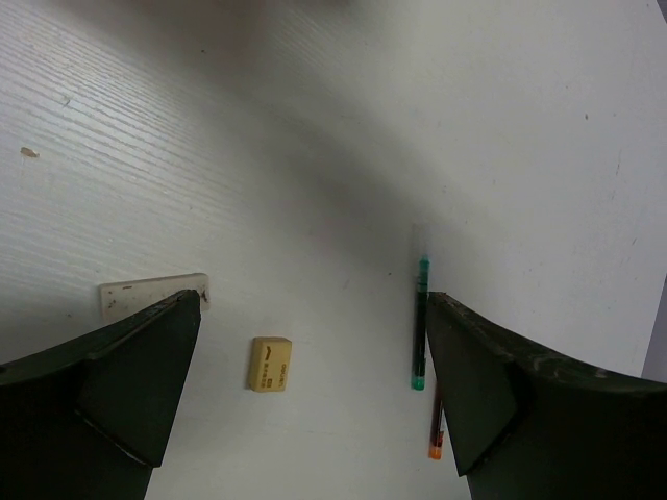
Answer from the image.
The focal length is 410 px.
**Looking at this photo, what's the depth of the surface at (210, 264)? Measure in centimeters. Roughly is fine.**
Approx. 24 centimeters

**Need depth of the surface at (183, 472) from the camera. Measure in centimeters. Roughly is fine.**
Approx. 24 centimeters

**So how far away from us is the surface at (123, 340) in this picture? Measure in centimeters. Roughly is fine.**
Approx. 10 centimeters

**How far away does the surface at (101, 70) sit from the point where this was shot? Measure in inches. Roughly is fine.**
Approx. 8 inches

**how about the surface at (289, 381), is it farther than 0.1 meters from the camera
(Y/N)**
Y

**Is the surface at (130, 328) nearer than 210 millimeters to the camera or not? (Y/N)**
Y

